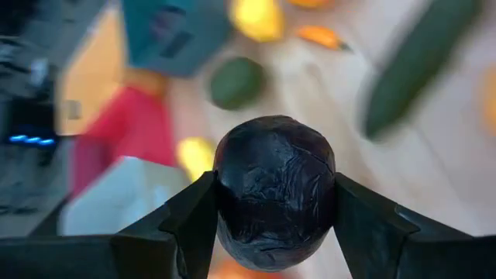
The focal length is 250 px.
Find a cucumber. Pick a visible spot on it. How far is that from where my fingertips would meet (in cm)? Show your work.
Where the fingertips would meet: at (273, 186), depth ~ 11.0 cm
Cucumber: at (421, 57), depth ~ 17.7 cm
Ahead = object depth - fingertip depth = 17.7 - 11.0 = 6.7 cm
Right of the fingertips ~ 11.1 cm
Down from the fingertips ~ -7.9 cm
Straight-line distance = sqrt(ahead**2 + right**2 + down**2) = sqrt(6.7**2 + 11.1**2 + (-7.9)**2) = 15.2 cm
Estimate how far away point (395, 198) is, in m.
0.196
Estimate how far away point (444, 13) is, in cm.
17.2
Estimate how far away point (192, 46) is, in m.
0.314
